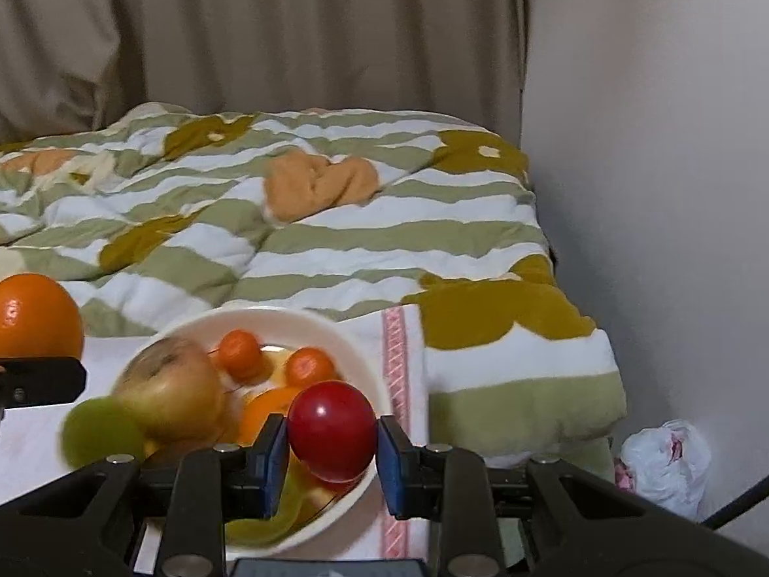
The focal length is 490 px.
width across the small red fruit - 2.8 cm
true distance the small red fruit at [333, 430] to the white bowl at [350, 362] - 20.9 cm
the striped quilt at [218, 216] depth estimate - 79.7 cm
camera-nearest of the small red fruit and the white bowl - the small red fruit
